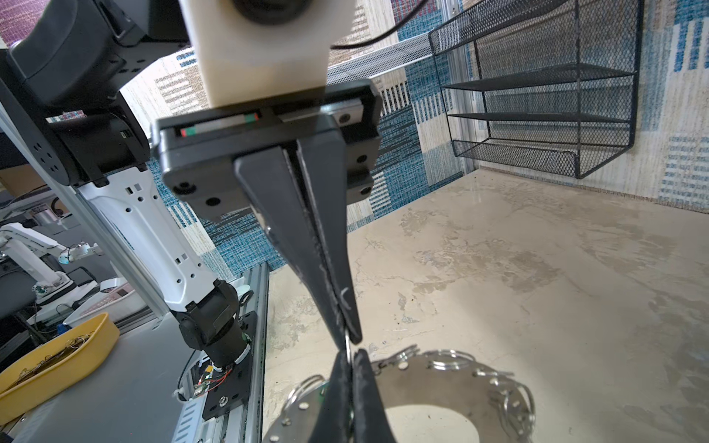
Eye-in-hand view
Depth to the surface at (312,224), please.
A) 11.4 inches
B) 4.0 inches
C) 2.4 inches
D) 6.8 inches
B
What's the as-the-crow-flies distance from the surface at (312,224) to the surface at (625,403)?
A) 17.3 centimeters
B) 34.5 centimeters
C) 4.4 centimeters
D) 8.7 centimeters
B
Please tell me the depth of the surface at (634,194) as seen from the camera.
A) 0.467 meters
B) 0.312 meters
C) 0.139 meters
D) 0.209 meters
A
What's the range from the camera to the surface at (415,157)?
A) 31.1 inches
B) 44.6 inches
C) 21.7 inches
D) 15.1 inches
A
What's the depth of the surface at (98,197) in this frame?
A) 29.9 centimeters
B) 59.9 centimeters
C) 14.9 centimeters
A
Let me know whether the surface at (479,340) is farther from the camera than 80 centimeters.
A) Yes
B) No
B
